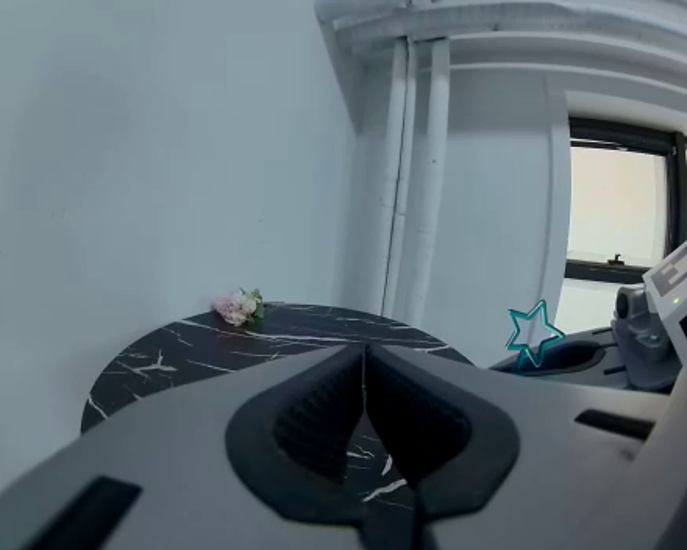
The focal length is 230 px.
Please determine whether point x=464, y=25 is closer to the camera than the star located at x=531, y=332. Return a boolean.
true

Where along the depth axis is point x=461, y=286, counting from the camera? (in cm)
roughly 115.7 centimeters

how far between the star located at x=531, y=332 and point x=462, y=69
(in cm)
roughly 150.3 centimeters

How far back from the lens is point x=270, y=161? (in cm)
roughly 80.5 centimeters

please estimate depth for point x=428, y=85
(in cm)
roughly 87.6 centimeters

